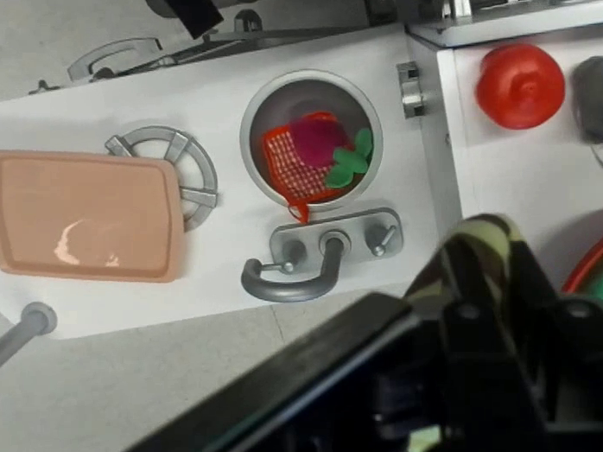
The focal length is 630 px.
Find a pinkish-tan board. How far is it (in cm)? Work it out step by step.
Position in the image: (80, 208)
Endpoints: (79, 277), (85, 154)
Apparent span = sqrt((85 - 79)**2 + (277 - 154)**2) = 123 px
Actual span ~ 15.0 cm
Depth = focal length * actual span / apparent span = 630 * 15.0 / 123 = 76.8 cm
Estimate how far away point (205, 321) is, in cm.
130.2
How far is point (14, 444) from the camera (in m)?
1.409
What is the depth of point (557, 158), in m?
0.342
